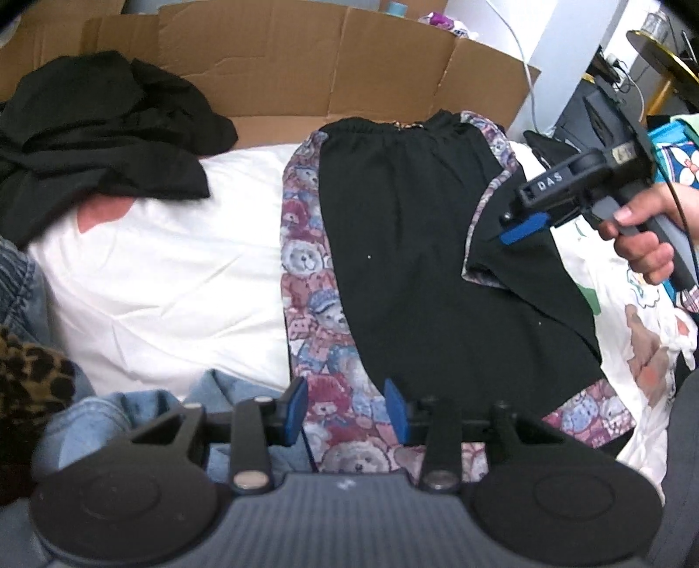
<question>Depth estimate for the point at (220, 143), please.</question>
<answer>Around 39.3 centimetres.</answer>
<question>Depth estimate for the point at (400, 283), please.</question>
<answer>Around 28.7 centimetres.</answer>
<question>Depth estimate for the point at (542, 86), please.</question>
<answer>Around 52.3 centimetres.</answer>
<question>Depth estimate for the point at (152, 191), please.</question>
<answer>Around 24.5 centimetres.</answer>
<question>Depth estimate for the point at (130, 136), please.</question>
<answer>Around 27.5 centimetres.</answer>
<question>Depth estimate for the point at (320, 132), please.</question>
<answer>Around 37.8 centimetres.</answer>
